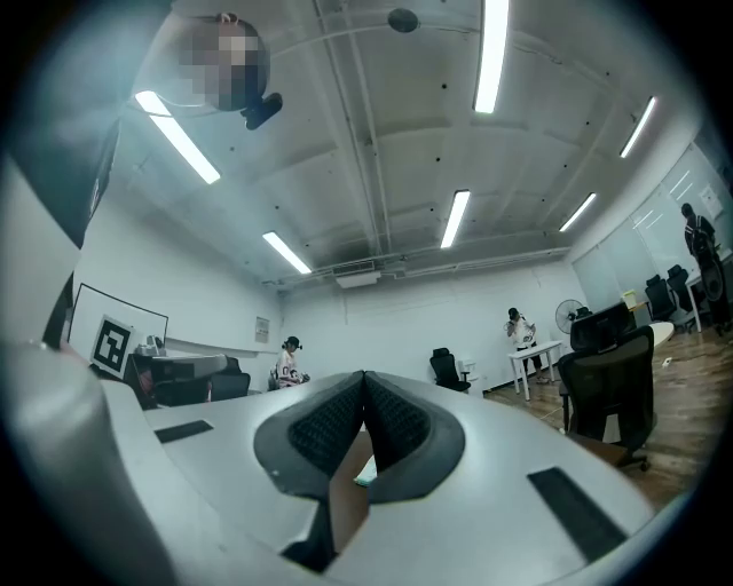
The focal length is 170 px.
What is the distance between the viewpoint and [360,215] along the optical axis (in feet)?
9.349

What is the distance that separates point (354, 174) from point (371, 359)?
137.78 inches

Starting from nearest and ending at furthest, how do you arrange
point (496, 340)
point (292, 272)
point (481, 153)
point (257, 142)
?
point (257, 142), point (481, 153), point (496, 340), point (292, 272)

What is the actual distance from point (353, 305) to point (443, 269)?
88.86 inches

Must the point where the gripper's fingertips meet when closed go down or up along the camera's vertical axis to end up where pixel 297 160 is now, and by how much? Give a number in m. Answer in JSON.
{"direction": "up", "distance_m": 1.761}

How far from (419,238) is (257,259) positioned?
3.838 m

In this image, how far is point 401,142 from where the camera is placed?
194.4 cm

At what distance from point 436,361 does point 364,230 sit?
9.853 ft

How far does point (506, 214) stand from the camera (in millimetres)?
3311

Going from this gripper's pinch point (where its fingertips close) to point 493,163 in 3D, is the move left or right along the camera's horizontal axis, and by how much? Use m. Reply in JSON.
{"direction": "right", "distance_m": 2.198}

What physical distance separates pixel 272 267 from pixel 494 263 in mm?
5395

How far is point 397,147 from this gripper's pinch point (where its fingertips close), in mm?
2844

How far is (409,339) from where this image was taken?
3.636 m

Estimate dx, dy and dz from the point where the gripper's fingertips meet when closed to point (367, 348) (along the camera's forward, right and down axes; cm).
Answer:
(363.2, 4.1, 128.3)

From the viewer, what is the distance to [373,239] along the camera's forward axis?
3459 mm

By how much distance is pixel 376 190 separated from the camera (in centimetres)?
261.3

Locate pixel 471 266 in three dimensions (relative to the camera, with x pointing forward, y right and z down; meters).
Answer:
(3.575, 2.424, -0.526)

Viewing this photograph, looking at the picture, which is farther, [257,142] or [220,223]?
[220,223]

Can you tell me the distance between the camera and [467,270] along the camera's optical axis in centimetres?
392.3

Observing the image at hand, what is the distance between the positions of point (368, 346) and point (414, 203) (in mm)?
3131

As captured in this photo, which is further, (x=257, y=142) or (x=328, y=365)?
(x=328, y=365)

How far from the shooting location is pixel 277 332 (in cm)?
419.1

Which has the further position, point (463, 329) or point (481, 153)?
point (463, 329)

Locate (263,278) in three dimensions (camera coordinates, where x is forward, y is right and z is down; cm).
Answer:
(394.1, -253.5, -25.7)

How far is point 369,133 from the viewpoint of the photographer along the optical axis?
1.722 m

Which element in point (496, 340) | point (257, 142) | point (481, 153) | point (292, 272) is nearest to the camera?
point (257, 142)

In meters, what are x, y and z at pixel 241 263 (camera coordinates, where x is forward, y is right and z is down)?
(3.309, -2.749, -0.557)
